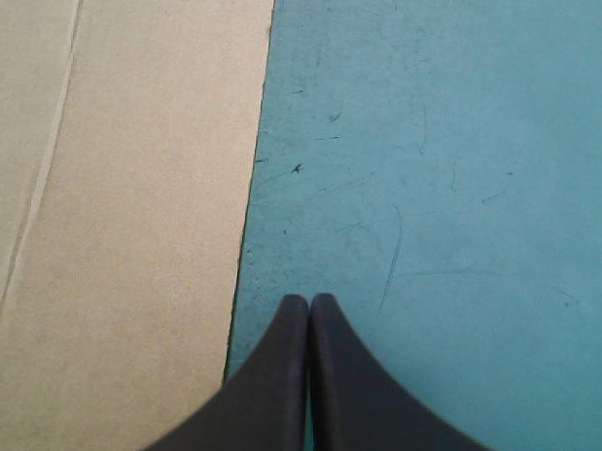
Operator: At what distance from the camera does the spot at pixel column 80, row 56 appear? Give it in cm. Return JSON.
Robot: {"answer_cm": 24.4}
Operator: Please report the distance between the lens and the spot at pixel column 386, row 326. Give it in cm. Return JSON.
Robot: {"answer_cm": 21.3}
Operator: How far does the spot at pixel column 287, row 159 sit from the spot at pixel column 51, row 189? Give it in cm. Return JSON.
Robot: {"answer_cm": 11.3}
